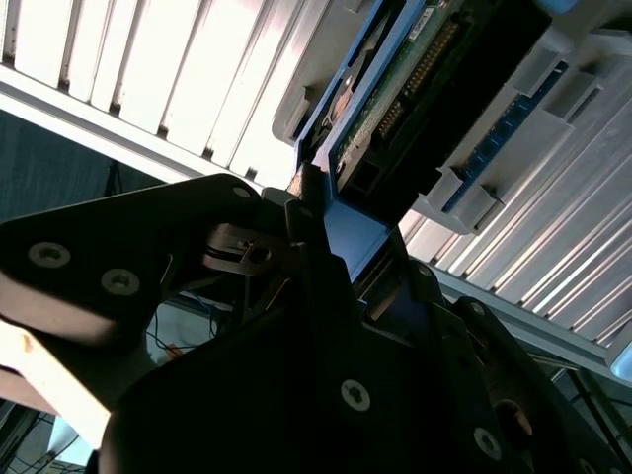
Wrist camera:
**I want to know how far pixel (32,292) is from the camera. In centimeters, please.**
6.2cm

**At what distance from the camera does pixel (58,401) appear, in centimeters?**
6.7cm

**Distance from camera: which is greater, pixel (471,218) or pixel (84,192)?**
pixel (84,192)

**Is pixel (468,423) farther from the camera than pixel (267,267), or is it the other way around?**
pixel (267,267)

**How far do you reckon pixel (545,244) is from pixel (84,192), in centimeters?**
128.6cm

